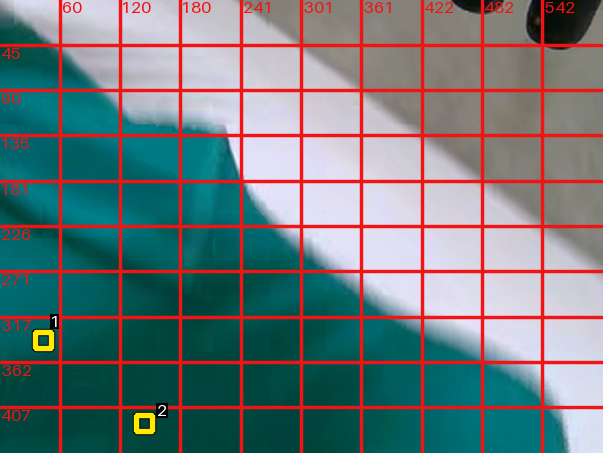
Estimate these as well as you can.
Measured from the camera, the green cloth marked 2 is 0.180 m away.
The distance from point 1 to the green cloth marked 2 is 0.040 m.
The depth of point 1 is 0.194 m.
